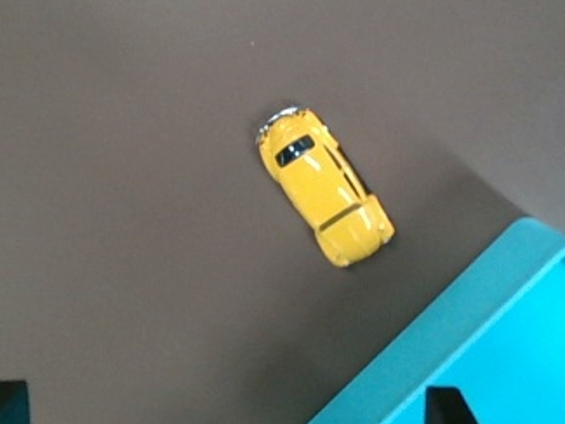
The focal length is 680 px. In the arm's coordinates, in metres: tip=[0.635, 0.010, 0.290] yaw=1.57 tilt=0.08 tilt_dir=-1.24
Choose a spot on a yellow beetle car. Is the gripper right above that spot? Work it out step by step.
Yellow beetle car: at (305, 160)
Where the gripper would land: (287, 190)
Offset right in the image ≈ 0.012 m
Offset up in the image ≈ 0.020 m
Image right, in the arm's axes = (cos(yaw), sin(yaw)) = (cos(1.57), sin(1.57)) = (0.001, 1.000)
Image up, in the arm's axes = (-sin(yaw), cos(yaw)) = (-1.000, 0.001)
Move = offset right × image right + offset up × image up = 0.012 × (0.001, 1.000) + 0.020 × (-1.000, 0.001) = (-0.020, 0.012) m
Goal = tip + move = (0.635, 0.010) + (-0.020, 0.012) = (0.615, 0.022) m
Distance to move = √((-0.020)² + 0.012²) = 0.023 m
Lined up (within 0.02 m)? 0.023 ≥ 0.02, so no
